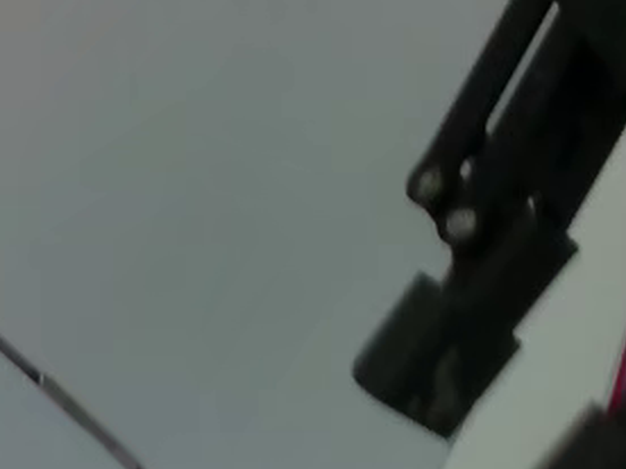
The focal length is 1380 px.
the camera and point (563, 388) less than 70cm apart? Yes or no?
yes

If I'm looking through this camera, how far away is point (46, 82)? Roughly is fine.
40cm

How far into the scene is point (284, 78), counting from the camera? Roughly is fine.
46cm

point (502, 440) or point (227, 461) nearer to camera
point (227, 461)

What's the depth to point (400, 71)? Roughly is fine.
50cm

camera to point (357, 69) distance pls
Roughly is fine.
49cm

In three-dimensional space, how far apart are point (563, 388) and point (502, 440)? Roughly is fine.
3cm

Measure the straight-line distance from point (227, 461) to point (284, 78). Roughly is fine.
13cm

